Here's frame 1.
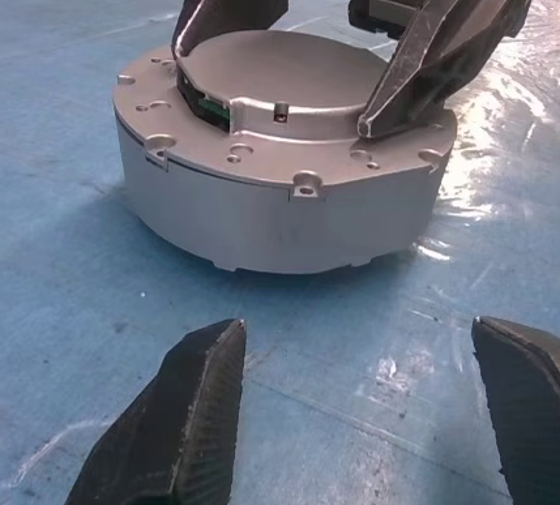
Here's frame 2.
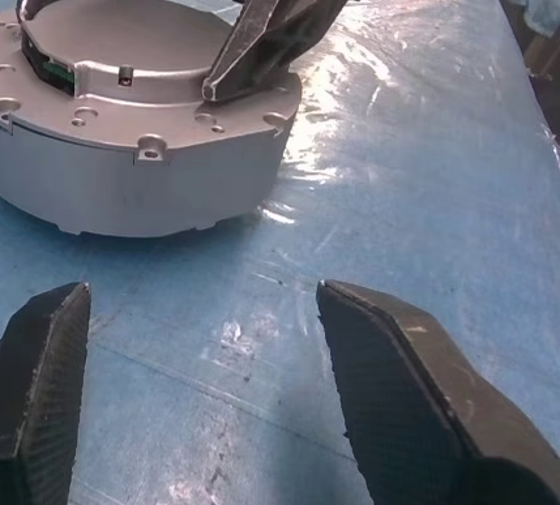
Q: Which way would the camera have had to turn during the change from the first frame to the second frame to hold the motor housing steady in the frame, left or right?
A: left
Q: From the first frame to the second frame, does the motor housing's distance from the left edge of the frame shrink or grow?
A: shrink
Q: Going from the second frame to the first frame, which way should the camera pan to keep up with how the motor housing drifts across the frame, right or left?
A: right
